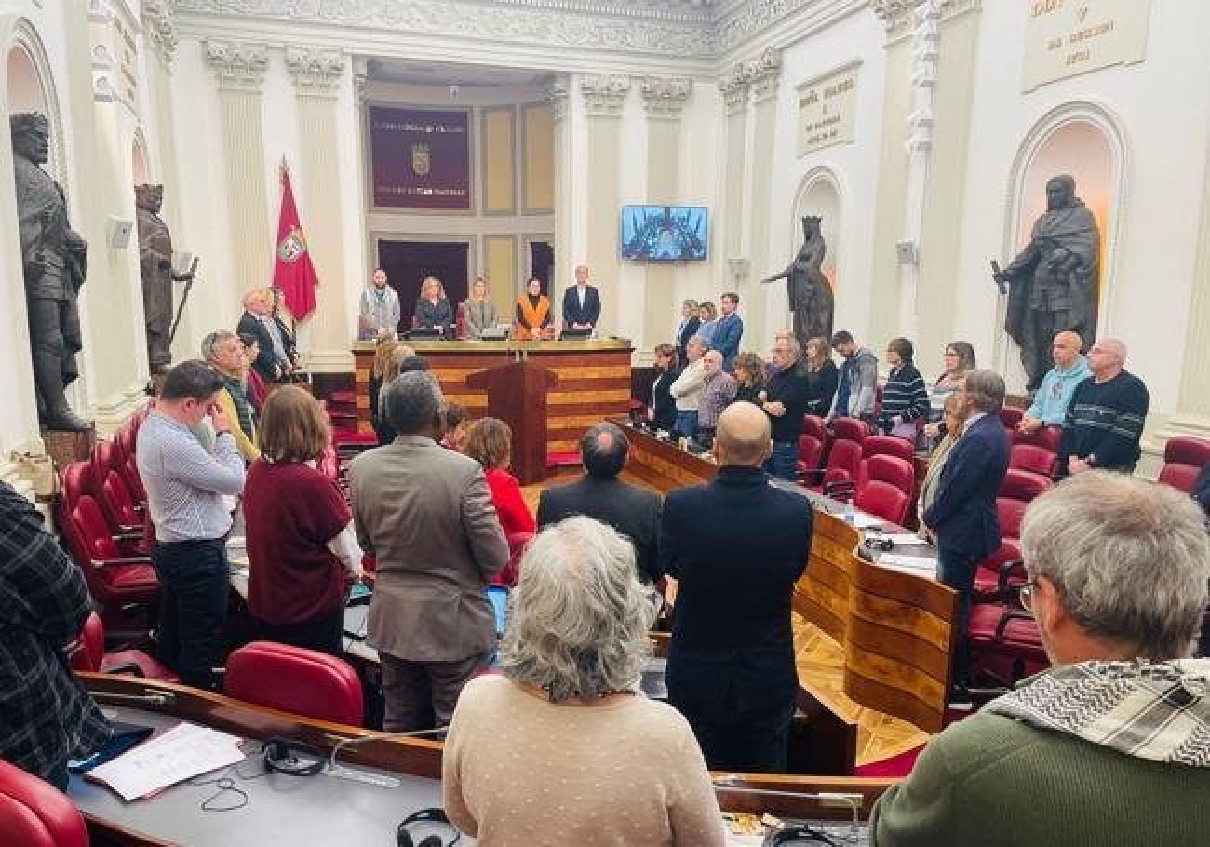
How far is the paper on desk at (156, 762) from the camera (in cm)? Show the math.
Edges: (102, 785), (231, 734)
Physical size ≈ 30.3 cm
Size in the image = √((231 − 102)² + (785 − 734)²) = 139 px
Focal length ≈ 840 px
Distance = focal length × physical size ÷ size in the image = 840 × 30.3 ÷ 139 = 183.1 cm
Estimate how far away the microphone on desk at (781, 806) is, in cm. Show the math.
Edges: (719, 805), (866, 805)
Physical size ≈ 29.7 cm
Size in the image = 866 − 719 = 147 px
Distance = focal length × physical size ÷ size in the image = 840 × 29.7 ÷ 147 = 169.7 cm
